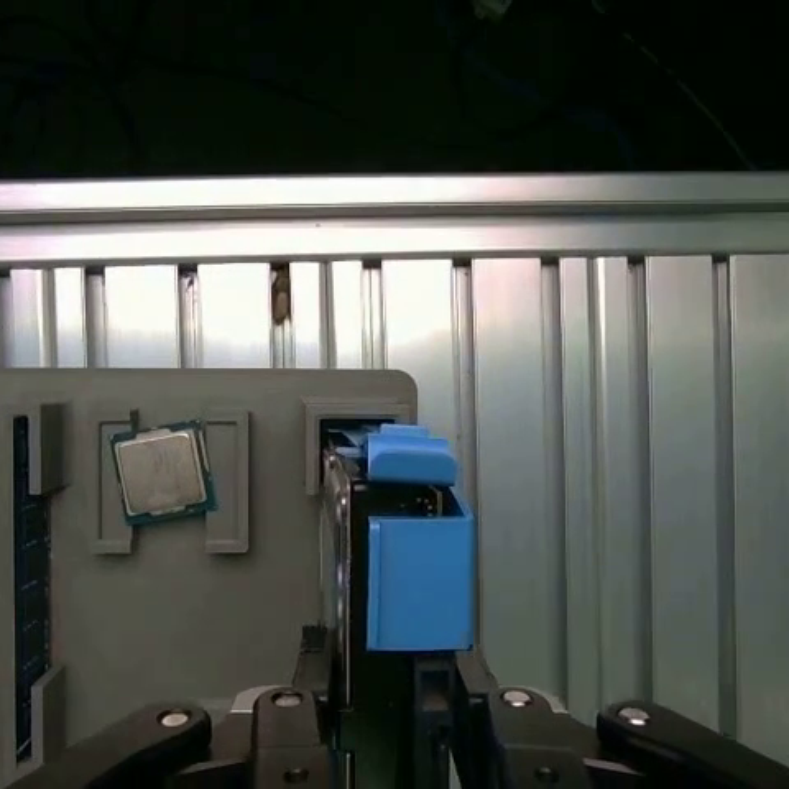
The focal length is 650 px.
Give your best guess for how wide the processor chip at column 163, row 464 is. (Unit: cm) 3.6 cm, roughly.
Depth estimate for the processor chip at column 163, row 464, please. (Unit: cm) 26.1 cm or so.
